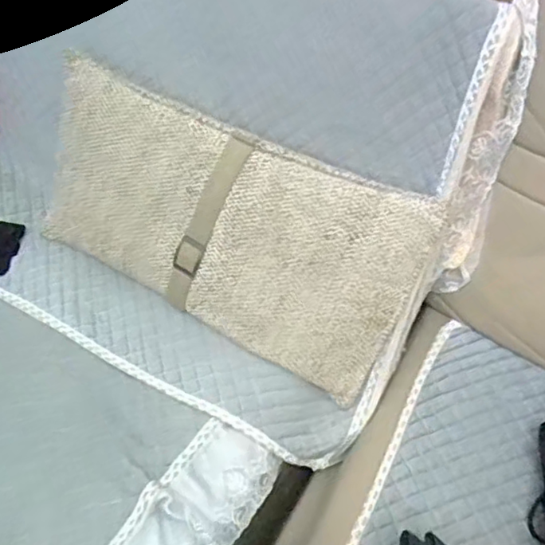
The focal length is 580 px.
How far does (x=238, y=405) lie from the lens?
771 millimetres

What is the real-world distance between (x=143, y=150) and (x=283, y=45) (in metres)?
0.25

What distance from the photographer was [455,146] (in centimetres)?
72.9

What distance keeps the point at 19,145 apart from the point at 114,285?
0.36m

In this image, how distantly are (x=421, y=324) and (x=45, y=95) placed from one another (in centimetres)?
77.9

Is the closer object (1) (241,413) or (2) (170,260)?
(1) (241,413)

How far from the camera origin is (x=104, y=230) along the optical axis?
913 millimetres

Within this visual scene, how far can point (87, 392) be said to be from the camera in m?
0.82

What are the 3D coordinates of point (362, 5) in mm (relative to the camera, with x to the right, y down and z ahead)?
(119, -351, 760)

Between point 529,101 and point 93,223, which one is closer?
point 529,101

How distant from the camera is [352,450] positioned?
0.79 metres

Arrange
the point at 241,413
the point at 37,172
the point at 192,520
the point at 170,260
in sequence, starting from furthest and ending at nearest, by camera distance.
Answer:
the point at 37,172 → the point at 170,260 → the point at 241,413 → the point at 192,520

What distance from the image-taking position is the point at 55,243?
984mm

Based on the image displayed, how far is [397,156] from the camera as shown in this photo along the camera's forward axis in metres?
0.78

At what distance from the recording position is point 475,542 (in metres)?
0.65

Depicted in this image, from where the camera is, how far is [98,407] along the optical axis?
0.81 metres

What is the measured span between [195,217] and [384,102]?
11.79 inches

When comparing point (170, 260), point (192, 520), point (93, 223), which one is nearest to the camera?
point (192, 520)

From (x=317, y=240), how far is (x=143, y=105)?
0.33 meters

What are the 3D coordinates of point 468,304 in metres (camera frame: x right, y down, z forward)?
(0.282, 0.046, 0.830)

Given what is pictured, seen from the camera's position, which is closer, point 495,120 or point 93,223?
point 495,120

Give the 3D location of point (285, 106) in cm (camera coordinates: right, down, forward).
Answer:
(1.9, -23.8, 82.7)

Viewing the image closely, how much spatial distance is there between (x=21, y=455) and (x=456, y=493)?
0.57 m
